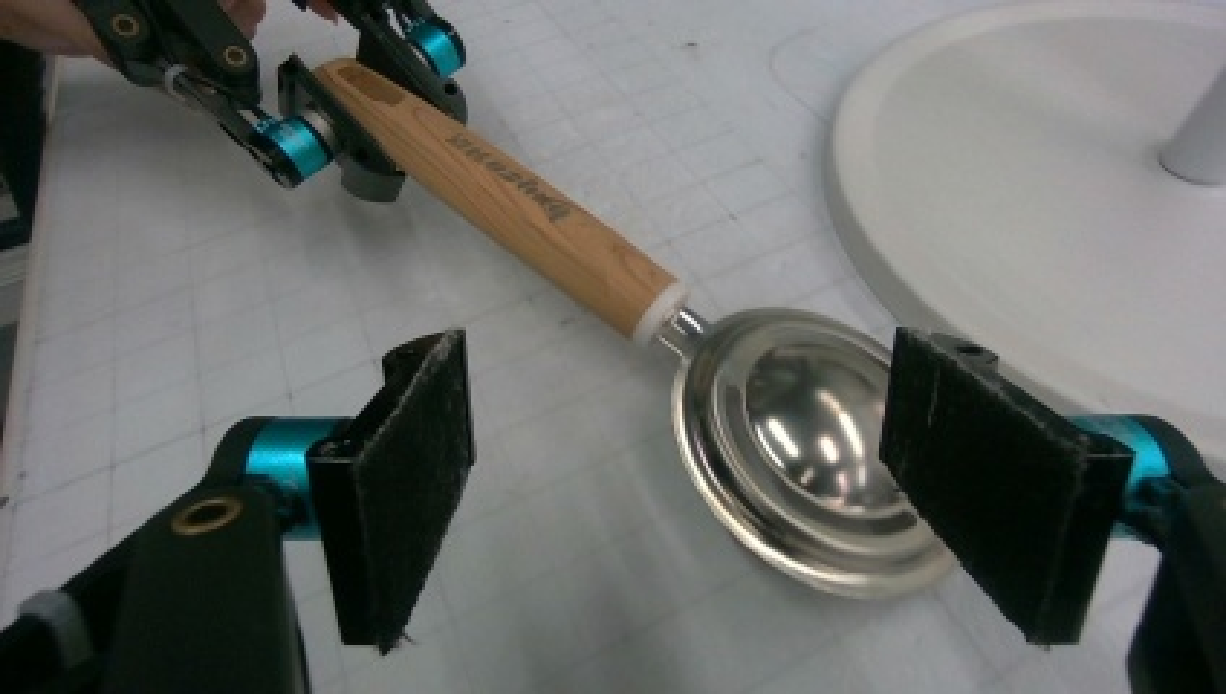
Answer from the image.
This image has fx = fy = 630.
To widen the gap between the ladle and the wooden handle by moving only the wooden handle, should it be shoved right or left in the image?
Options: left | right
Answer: left
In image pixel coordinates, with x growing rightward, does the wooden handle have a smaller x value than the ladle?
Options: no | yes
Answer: yes
